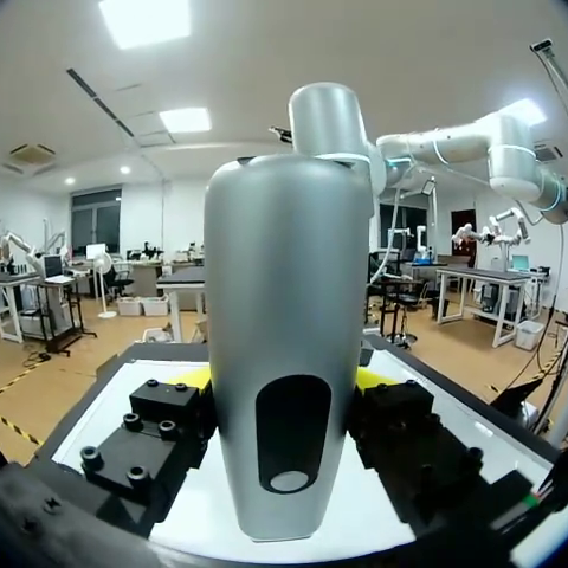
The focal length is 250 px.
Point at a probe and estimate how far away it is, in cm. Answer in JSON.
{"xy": [286, 344], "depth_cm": 7.0}
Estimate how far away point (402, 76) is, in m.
1.60
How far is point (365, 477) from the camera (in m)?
0.19
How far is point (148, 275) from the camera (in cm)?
355.4
